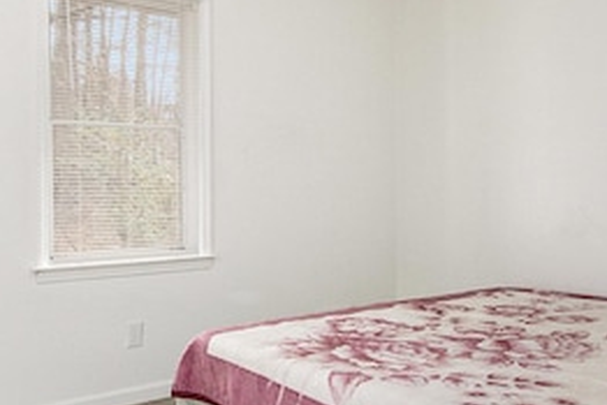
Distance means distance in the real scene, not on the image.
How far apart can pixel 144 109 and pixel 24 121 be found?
63cm

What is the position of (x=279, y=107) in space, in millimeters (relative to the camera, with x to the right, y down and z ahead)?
(-136, -547, 4265)

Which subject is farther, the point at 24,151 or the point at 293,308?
the point at 293,308

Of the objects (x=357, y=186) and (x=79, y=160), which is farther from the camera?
(x=357, y=186)

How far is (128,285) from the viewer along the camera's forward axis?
3723 millimetres

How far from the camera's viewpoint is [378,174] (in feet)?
15.6

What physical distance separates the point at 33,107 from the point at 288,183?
1.49 metres

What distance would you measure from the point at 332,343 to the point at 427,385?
1.92ft

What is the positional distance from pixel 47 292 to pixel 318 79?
78.1 inches

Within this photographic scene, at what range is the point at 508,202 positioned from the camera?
417 centimetres

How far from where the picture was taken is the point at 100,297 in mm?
3635

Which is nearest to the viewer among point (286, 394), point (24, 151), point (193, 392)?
point (286, 394)

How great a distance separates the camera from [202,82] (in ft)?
13.0

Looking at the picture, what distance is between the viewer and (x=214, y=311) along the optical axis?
158 inches

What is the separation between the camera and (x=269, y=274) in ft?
13.9

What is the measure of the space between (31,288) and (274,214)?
55.3 inches

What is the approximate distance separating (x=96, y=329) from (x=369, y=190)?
1.93m

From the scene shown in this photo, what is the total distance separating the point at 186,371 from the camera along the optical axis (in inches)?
110

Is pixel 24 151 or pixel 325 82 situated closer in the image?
pixel 24 151

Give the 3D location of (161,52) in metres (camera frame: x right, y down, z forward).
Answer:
(-0.74, -0.79, 3.89)

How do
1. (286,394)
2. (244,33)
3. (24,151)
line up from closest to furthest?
(286,394) → (24,151) → (244,33)

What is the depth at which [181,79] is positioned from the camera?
3.98m

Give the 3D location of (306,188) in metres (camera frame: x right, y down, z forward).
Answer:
(0.03, -0.08, 4.40)
